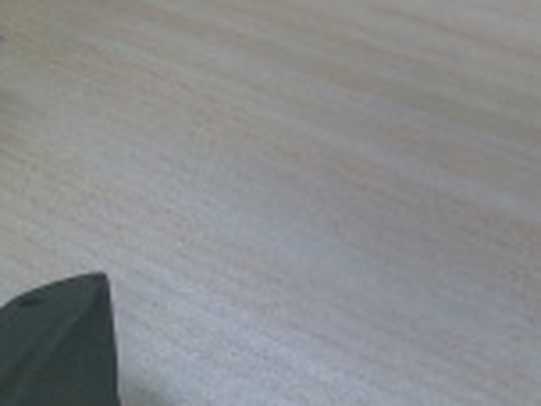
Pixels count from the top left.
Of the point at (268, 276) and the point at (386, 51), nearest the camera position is the point at (268, 276).
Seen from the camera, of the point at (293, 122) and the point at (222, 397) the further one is the point at (293, 122).
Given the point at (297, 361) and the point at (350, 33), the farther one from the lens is the point at (350, 33).
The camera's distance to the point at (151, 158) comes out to 13 centimetres.
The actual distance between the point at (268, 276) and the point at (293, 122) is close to 3 centimetres.
